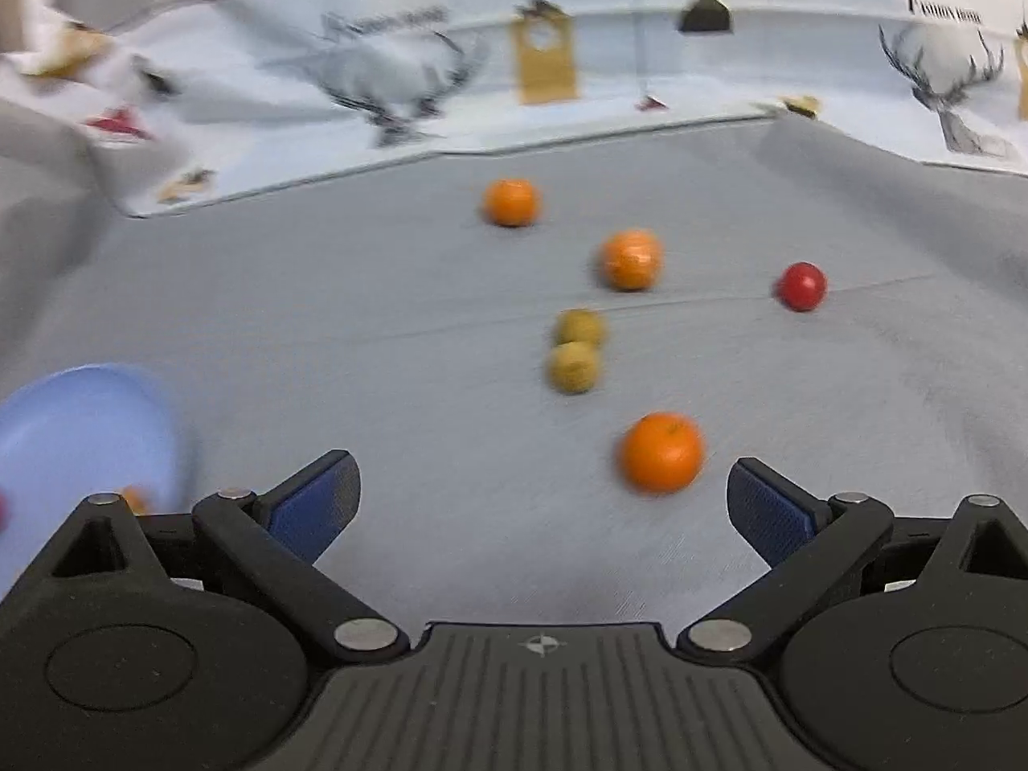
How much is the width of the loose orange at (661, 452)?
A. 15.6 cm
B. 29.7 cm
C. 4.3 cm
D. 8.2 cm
C. 4.3 cm
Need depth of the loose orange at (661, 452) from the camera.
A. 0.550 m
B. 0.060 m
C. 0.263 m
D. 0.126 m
C. 0.263 m
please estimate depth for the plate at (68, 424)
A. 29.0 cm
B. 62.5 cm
A. 29.0 cm
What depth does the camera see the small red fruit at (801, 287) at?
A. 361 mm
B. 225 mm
A. 361 mm
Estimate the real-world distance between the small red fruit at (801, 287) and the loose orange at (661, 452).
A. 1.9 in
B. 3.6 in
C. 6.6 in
C. 6.6 in
